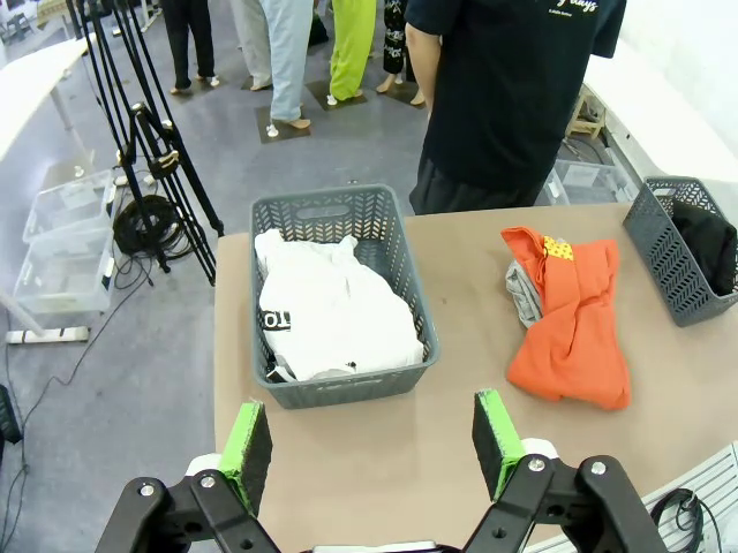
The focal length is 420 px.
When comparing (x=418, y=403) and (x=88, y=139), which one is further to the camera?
(x=88, y=139)

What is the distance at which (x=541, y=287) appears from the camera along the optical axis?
620 mm

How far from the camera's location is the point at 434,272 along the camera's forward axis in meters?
0.707

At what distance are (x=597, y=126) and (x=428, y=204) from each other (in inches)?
79.21

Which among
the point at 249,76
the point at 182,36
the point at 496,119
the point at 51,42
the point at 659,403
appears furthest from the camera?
the point at 51,42

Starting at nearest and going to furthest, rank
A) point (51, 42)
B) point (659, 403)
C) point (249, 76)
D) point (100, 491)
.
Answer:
point (659, 403)
point (100, 491)
point (249, 76)
point (51, 42)

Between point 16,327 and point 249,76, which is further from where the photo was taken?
point 249,76

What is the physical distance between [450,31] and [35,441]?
6.512 feet

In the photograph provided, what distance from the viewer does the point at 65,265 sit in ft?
5.587

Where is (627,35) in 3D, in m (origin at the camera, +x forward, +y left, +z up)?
(1.993, -1.685, 1.577)

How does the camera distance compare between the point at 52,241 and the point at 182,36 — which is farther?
the point at 182,36

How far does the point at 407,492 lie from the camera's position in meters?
0.507

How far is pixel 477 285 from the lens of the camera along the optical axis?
696mm

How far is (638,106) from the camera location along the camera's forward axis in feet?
3.756

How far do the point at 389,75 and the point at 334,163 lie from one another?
3.251 feet

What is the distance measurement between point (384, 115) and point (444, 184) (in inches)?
63.24

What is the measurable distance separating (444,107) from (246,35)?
1994 mm

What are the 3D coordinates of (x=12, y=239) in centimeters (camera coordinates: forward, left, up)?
(181.7, 212.1, 23.1)

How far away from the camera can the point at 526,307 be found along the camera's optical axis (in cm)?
64.7

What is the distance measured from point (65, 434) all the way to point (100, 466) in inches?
8.93

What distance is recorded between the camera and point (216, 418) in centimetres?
55.1

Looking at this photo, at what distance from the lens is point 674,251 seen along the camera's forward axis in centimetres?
64.8

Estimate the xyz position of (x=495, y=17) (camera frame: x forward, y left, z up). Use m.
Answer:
(0.631, -0.231, 0.474)
